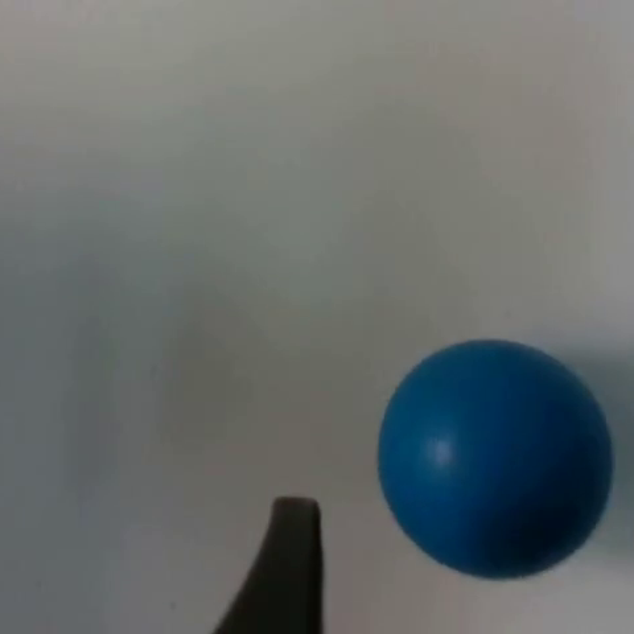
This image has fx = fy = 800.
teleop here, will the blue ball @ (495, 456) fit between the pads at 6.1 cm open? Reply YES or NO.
YES.

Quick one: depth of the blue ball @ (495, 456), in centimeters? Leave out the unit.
14.6

